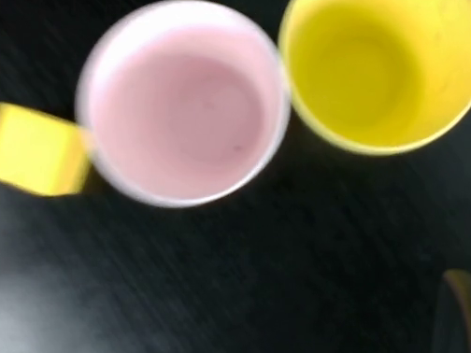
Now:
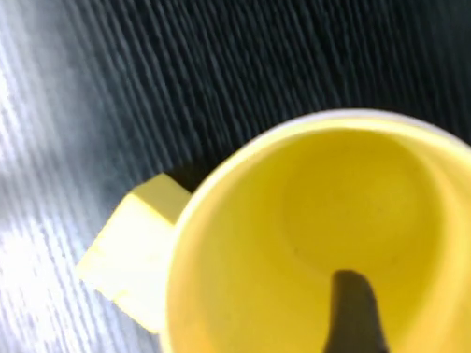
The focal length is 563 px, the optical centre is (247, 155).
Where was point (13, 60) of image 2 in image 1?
out of view
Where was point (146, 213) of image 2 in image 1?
[20, 111]
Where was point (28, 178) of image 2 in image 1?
out of view
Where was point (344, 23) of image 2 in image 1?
out of view
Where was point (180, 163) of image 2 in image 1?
[45, 97]
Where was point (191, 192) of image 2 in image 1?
[58, 114]
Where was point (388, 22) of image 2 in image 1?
out of view
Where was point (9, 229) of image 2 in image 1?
out of view
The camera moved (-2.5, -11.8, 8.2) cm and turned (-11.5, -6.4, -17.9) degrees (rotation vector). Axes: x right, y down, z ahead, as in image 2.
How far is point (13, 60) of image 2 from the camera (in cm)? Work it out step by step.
In image 1: out of view, so can't triangulate
Depth by eye ≈ 21.4 cm
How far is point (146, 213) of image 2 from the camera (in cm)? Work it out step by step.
In image 1: (20, 111)
Lens distortion: small
With the camera's turn undone = (20, 111) rotated by (11.5, 6.4, 17.9) degrees = (123, -61)
Disparity in y = -61 - 213 = -274 px
Pixels from centre = -61 - 155 = -216 px
Depth = (focal length · move down - pixels from centre · move ahead) / disparity = (563 · (-11.8) - (-216) · 8.2) / (-274) = (-6643.4 - (-1771.2)) / (-274) = -4872.2 / (-274) = 17.8 cm
